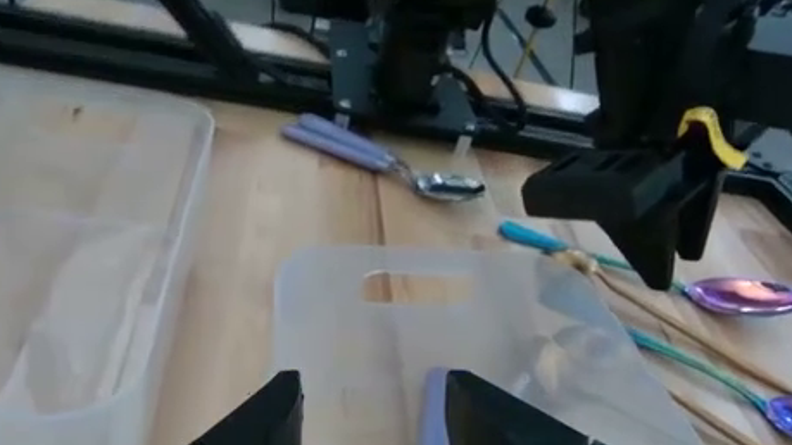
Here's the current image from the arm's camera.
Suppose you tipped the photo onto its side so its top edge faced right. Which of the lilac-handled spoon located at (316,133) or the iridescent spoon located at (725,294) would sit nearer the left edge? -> the iridescent spoon
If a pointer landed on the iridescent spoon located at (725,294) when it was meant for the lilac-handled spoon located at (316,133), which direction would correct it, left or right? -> left
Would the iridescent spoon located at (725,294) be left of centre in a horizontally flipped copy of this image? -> yes
